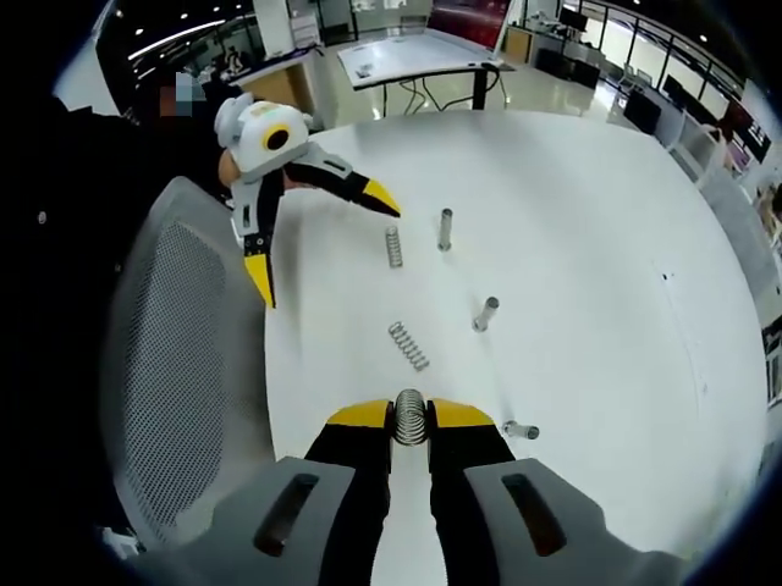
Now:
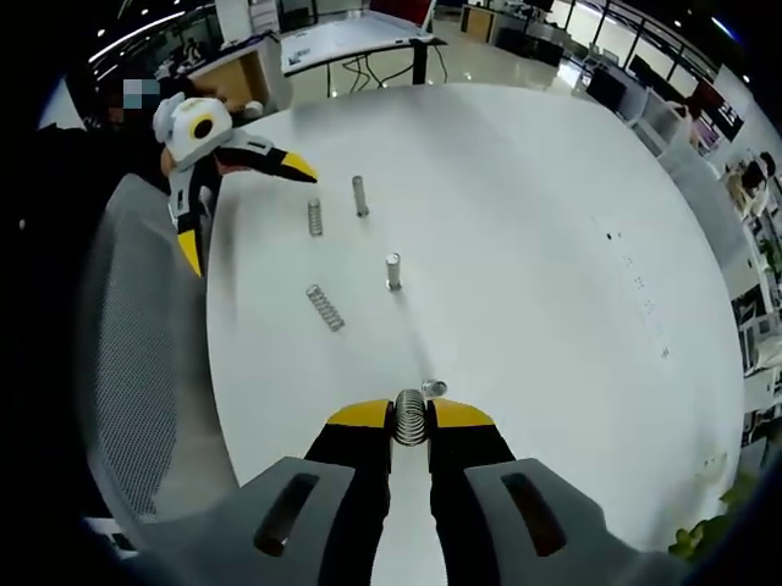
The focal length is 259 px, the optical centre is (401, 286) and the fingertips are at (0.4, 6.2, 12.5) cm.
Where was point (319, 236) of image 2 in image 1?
[399, 267]
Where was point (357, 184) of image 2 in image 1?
[446, 218]
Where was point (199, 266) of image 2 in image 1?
[270, 294]
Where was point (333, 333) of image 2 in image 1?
[417, 373]
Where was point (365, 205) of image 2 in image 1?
[448, 239]
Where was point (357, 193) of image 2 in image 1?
[443, 227]
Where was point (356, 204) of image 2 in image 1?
[437, 236]
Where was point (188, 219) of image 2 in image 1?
[258, 241]
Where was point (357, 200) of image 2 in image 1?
[441, 234]
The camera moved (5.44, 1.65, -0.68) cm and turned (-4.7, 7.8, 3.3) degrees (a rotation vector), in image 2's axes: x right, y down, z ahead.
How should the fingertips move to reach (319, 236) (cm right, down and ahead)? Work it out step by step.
In image 1: (399, 267)
Lens distortion: too large to triangulate
Depth by eye ≈ 29.6 cm
Right of the camera ≈ -9.8 cm
Down from the camera ≈ -6.1 cm
Offset = (right, down, depth) - fingertips = (-9.8, -6.1, 29.6) - (0.4, 6.2, 12.5) = (-10.2, -12.3, 17.1) cm
Between the fingers? no
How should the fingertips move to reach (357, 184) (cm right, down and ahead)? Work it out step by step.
In image 1: (446, 218)
Lens distortion: too large to triangulate
Depth by eye ≈ 25.6 cm
Right of the camera ≈ -4.6 cm
Down from the camera ≈ -10.8 cm
Offset = (right, down, depth) - fingertips = (-4.6, -10.8, 25.6) - (0.4, 6.2, 12.5) = (-5.0, -17.0, 13.1) cm
Between the fingers? no
